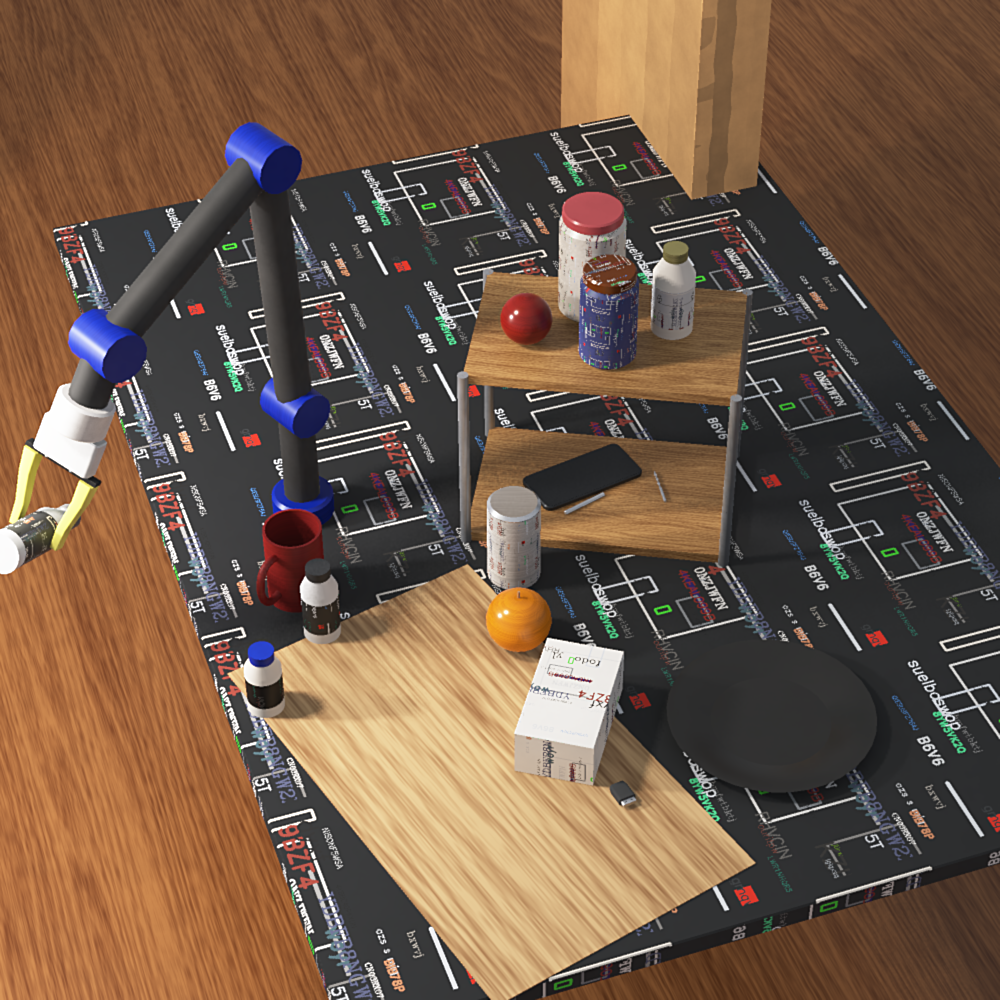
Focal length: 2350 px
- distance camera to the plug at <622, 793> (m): 2.65
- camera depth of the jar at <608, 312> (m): 2.76
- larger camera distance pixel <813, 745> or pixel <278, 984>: pixel <278, 984>
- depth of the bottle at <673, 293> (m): 2.82
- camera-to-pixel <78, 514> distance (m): 2.68
